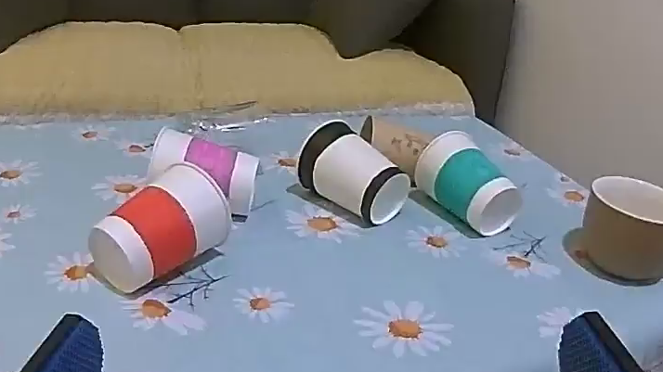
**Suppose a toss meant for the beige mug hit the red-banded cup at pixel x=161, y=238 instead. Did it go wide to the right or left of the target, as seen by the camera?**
Left

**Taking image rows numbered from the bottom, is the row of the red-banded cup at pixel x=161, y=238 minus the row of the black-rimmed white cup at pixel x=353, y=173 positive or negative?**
Negative

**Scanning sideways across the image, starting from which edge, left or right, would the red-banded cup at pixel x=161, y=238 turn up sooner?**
Left

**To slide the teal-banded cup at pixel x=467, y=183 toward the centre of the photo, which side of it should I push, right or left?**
Right

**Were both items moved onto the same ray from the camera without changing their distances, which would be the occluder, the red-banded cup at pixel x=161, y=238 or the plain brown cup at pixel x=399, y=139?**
The red-banded cup

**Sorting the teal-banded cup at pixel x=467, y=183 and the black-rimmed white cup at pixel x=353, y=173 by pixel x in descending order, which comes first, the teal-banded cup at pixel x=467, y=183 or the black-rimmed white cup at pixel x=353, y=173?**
The teal-banded cup

